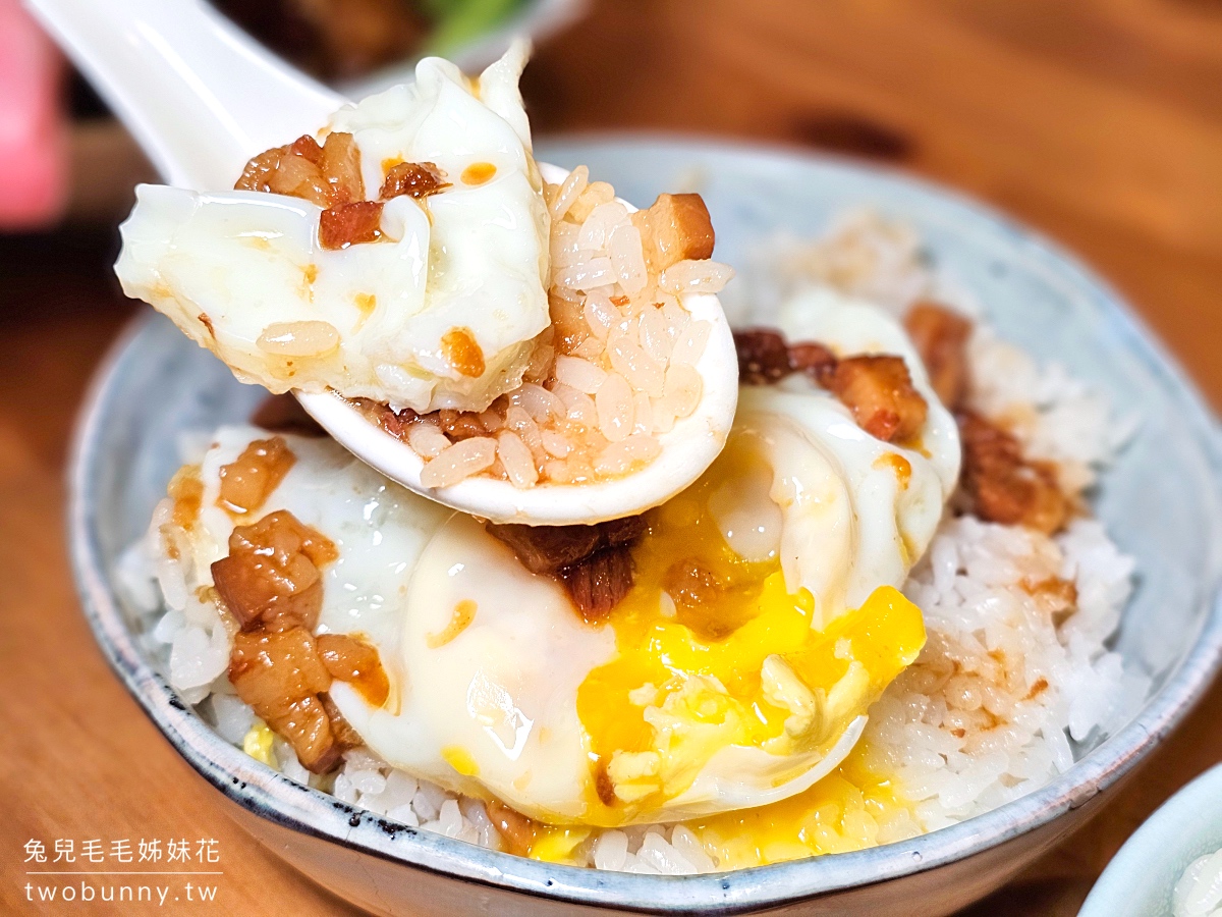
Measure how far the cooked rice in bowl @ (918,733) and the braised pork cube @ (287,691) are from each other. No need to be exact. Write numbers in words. three inches
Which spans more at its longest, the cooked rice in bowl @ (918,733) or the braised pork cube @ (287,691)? the cooked rice in bowl
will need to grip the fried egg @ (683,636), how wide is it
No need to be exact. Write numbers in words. three inches
